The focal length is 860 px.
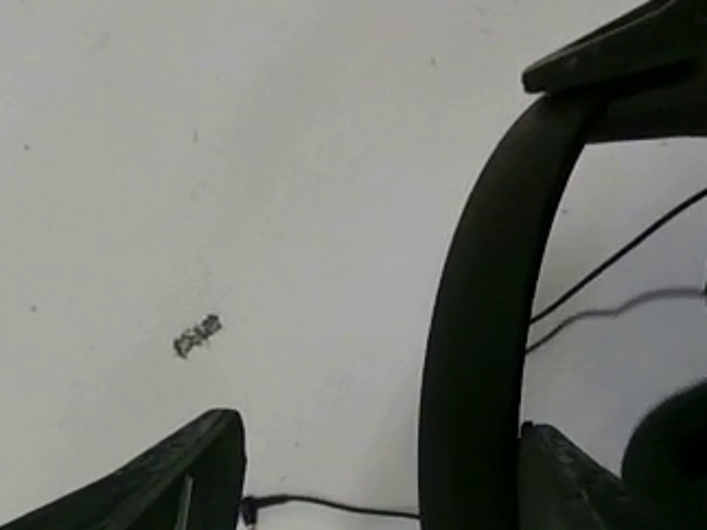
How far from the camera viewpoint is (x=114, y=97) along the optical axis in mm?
506

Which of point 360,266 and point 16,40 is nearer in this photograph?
point 360,266

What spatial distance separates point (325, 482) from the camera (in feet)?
1.39

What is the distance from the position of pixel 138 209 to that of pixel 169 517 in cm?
39.2

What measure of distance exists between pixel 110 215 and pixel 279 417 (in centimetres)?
14.6

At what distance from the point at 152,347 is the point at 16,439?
0.264ft

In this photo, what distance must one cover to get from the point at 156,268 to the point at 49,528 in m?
0.38

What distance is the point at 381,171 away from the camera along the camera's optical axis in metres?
0.48

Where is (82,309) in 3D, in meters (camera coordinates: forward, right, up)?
(0.460, -0.142, -0.024)

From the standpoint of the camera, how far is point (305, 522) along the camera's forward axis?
416 mm

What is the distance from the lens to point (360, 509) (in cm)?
41.6

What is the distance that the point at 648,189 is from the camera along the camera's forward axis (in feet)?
1.56

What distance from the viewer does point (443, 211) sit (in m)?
0.47

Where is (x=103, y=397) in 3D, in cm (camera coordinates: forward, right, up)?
(44.2, -12.7, -6.8)

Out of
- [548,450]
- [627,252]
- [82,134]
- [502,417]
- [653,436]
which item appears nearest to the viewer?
[548,450]

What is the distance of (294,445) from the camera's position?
1.410 ft

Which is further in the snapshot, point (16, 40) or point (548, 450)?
point (16, 40)

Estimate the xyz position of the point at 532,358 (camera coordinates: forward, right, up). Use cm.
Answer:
(44.2, 9.4, -4.9)

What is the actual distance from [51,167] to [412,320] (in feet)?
0.71

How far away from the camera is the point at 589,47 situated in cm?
16.4

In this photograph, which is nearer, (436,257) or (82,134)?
(436,257)

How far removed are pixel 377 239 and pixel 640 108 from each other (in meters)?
0.31

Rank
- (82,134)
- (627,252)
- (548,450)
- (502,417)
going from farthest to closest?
(82,134) > (627,252) > (502,417) > (548,450)
